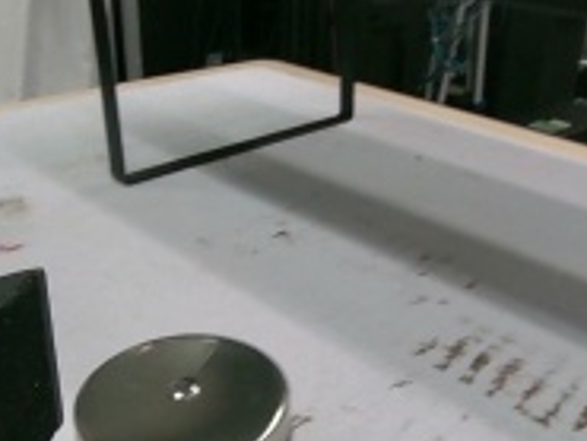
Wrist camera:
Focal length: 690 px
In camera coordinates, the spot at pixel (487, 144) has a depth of 50.9 cm.
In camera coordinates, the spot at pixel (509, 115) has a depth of 247.8 cm.
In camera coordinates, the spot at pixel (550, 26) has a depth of 231.1 cm.
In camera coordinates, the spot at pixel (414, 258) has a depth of 34.7 cm.
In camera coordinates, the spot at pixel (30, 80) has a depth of 176.0 cm.
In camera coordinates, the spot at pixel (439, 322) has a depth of 29.4 cm.
